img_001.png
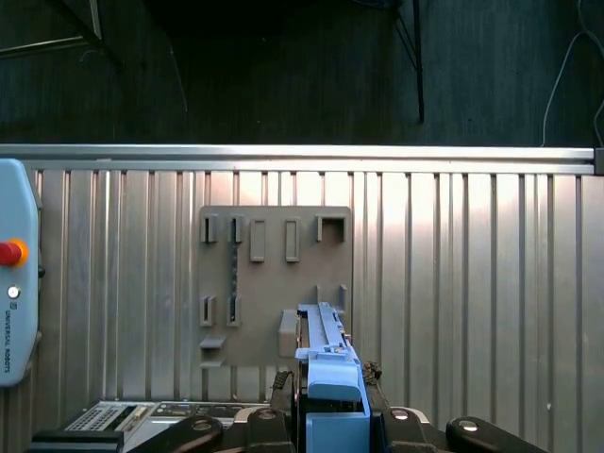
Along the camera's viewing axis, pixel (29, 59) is 53.0 in out.
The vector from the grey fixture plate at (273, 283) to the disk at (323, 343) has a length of 13.6 in.
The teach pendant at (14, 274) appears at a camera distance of 18.6 in.
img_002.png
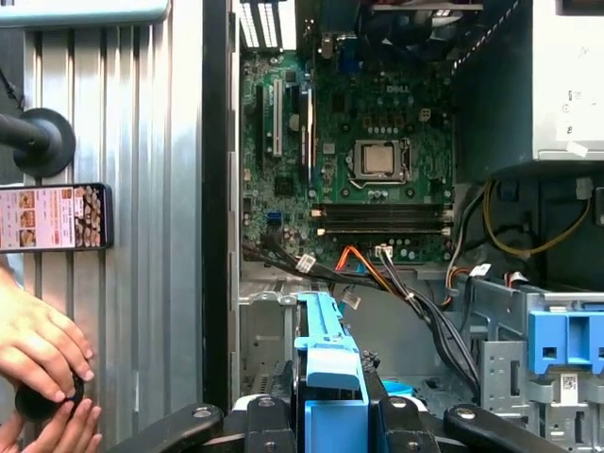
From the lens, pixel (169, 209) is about 17.6 in away.
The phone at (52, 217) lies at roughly 17.2 in from the camera.
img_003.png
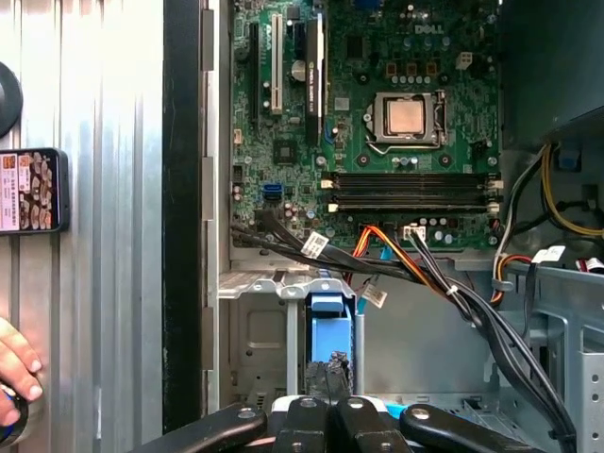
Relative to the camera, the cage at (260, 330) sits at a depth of 13.8 in.
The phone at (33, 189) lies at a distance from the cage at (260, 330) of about 9.8 in.
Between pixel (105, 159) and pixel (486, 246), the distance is 14.5 in.
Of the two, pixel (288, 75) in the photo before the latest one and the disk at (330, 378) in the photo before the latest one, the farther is pixel (288, 75) in the photo before the latest one.
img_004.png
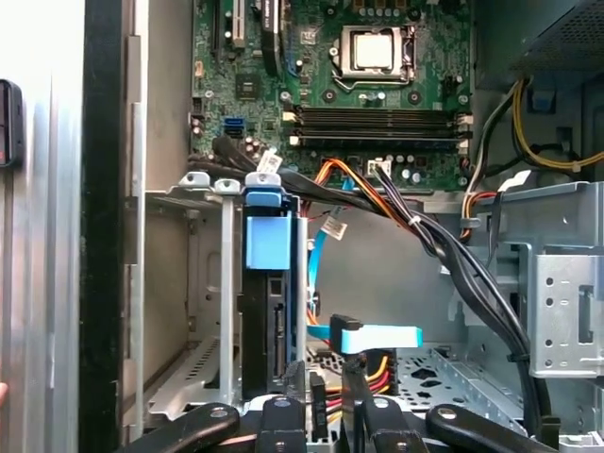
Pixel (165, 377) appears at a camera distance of 9.7 in.
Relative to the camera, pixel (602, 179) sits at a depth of 12.1 in.
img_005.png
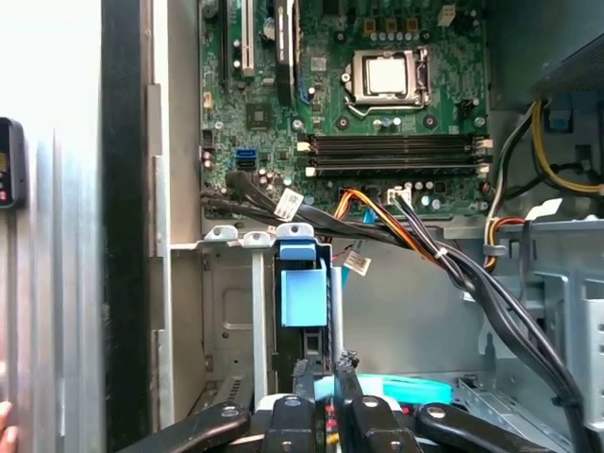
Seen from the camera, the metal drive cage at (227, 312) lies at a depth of 12.7 in.
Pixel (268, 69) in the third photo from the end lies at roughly 13.2 in from the camera.
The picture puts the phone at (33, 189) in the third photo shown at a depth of 13.5 in.
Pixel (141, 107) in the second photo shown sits 17.6 in from the camera.
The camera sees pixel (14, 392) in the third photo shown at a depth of 13.1 in.
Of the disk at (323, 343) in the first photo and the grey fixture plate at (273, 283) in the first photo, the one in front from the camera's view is the disk.
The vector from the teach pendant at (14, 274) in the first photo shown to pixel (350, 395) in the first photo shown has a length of 20.5 in.
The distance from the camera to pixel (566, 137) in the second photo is 11.4 in.
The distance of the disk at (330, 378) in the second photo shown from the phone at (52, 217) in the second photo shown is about 17.5 in.
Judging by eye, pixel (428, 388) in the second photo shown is 16.8 in from the camera.
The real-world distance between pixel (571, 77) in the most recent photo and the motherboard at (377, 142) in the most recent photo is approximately 5.6 in.
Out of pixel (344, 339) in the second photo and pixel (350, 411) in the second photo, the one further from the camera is pixel (344, 339) in the second photo.
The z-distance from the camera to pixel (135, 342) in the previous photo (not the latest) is 6.8 in.
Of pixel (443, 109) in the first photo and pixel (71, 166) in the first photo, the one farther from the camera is pixel (443, 109) in the first photo.
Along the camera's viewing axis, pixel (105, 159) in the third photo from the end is 14.0 in out.
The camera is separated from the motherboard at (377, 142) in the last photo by 12.2 in.
